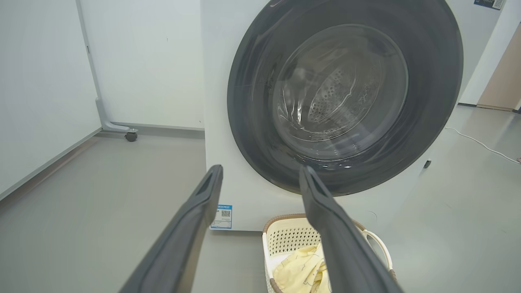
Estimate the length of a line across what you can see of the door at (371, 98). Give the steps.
True size ≈ 47.2 cm
Opposite edges: (227, 98), (457, 98)
Size in the image = 457 - 227 = 230 px
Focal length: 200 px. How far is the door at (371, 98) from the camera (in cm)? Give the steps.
Depth = focal length * true size / size in the image = 200 * 47.2 / 230 = 41.0 cm
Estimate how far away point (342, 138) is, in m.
0.523
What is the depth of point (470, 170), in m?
1.134
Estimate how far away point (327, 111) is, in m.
0.499
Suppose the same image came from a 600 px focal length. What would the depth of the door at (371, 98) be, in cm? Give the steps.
Depth = focal length * true size / size in the image = 600 * 47.2 / 230 = 123.1 cm
